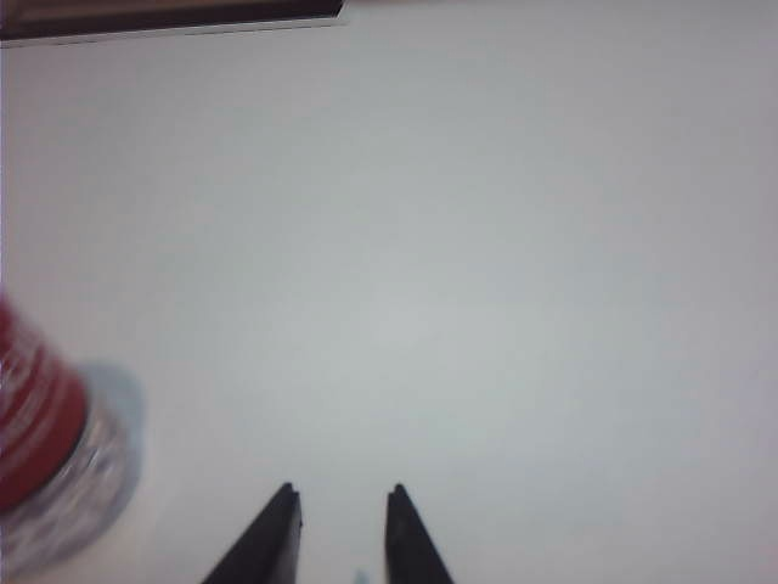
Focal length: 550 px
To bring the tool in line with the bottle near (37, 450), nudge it left.
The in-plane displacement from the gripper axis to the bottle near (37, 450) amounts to 0.09 m to the left and 0.04 m down.
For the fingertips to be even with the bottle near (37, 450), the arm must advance 0.04 m.
